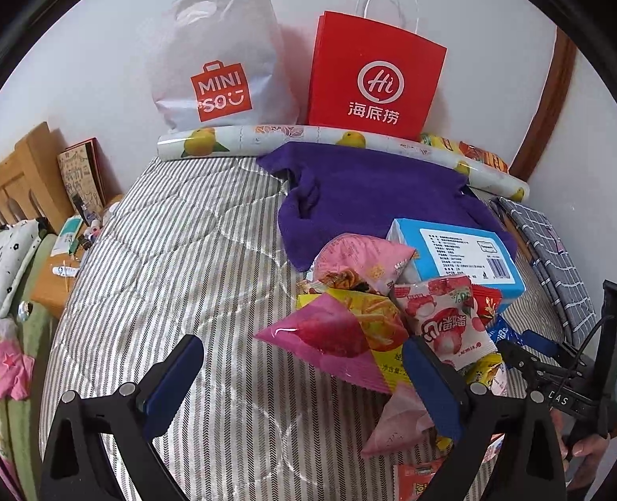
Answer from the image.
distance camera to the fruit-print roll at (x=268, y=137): 35.3 centimetres
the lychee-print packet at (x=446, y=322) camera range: 14.6 centimetres
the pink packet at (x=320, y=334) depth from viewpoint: 13.0 centimetres
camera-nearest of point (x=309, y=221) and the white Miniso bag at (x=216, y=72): Point (x=309, y=221)
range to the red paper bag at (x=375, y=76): 33.0 centimetres
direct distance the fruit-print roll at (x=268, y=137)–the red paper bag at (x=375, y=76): 21.8 centimetres
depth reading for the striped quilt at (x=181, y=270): 21.9 centimetres
